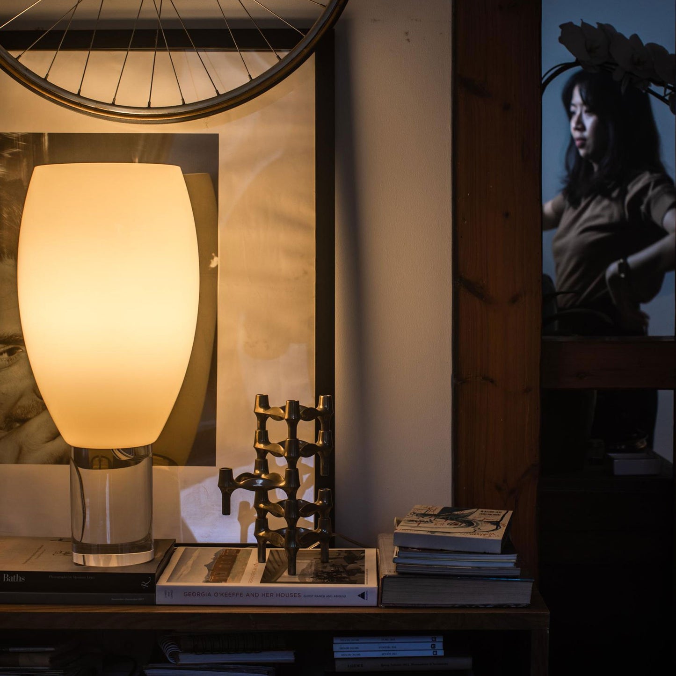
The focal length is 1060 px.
the lamp base cylinder z distance from camera (m) = 1.19
larger camera distance point column 647, row 510 or the hardcover book at pixel column 267, row 578 = point column 647, row 510
depth of the brass candle holder sculpture (m) = 1.21
nearest pick (point column 156, row 239, point column 241, row 237) = point column 156, row 239
estimated 3D distance, the lamp base cylinder at pixel column 111, row 505 to the brass candle holder sculpture at pixel column 288, row 479 (m) = 0.20
d(the hardcover book at pixel column 267, row 578, point column 241, row 237) (m) = 0.44
